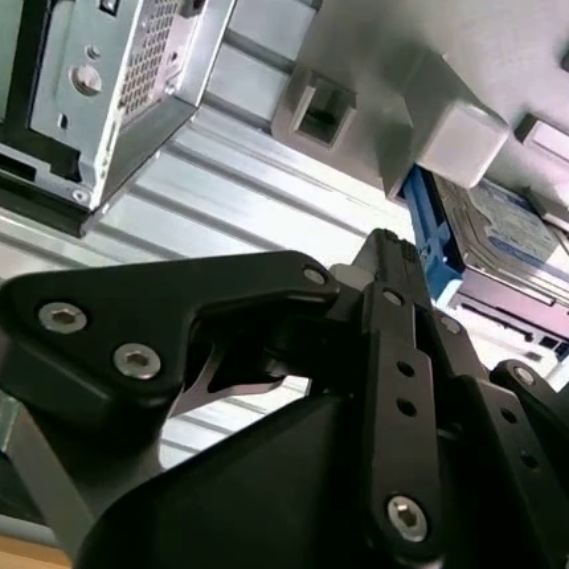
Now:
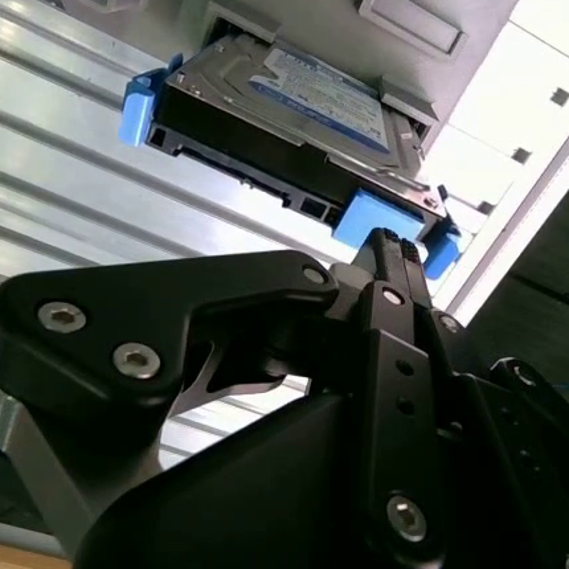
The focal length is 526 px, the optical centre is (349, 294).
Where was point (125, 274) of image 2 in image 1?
on the gripper
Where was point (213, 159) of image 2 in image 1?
[482, 310]
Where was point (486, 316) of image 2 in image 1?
hidden
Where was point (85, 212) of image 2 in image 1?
hidden
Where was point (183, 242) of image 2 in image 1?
hidden
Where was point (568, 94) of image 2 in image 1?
out of view
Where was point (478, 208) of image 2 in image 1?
out of view
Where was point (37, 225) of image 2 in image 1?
hidden
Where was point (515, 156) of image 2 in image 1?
out of view
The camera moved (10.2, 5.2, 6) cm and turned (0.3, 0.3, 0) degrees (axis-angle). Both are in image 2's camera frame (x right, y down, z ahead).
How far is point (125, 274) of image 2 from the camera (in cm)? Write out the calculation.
Same point in image 1: it moves with the camera, so can't triangulate
Depth ≈ 8.8 cm
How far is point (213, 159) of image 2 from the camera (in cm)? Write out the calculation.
Same point in image 1: (482, 310)
Lens distortion: small
With the camera's turn undone = (482, 310) rotated by (-0.3, -0.3, 0) degrees = (479, 313)
Disparity in x = 479 - 213 = 266 px
Pixels from centre = 479 - 349 = 130 px
Depth = (focal length × move right - pixels from centre × move ahead) / disparity = (526 × 10.2 - 130 × 6) / 266 = (5365.2 - 780) / 266 = 4585.2 / 266 = 17.2 cm
